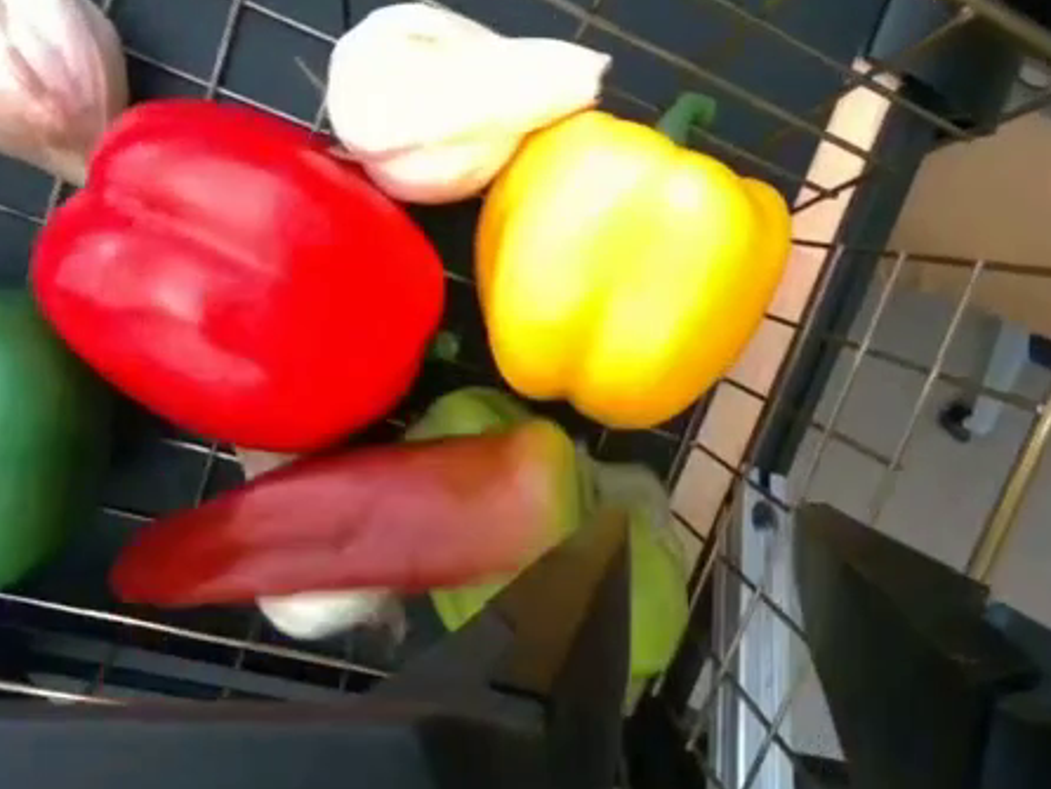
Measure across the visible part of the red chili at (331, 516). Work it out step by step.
Real span ≈ 3.3 cm
Endpoints: (322, 457), (343, 592)
Span in the image = √((343 − 322)² + (592 − 457)²) = 137 px
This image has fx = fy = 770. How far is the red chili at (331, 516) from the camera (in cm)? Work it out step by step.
Depth = focal length × real span / span in the image = 770 × 3.3 / 137 = 18.5 cm
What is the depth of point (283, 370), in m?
0.167
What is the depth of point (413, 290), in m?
0.179
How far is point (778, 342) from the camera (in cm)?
27.6
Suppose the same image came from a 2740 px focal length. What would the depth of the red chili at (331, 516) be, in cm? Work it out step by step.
Depth = focal length × real span / span in the image = 2740 × 3.3 / 137 = 66.0 cm
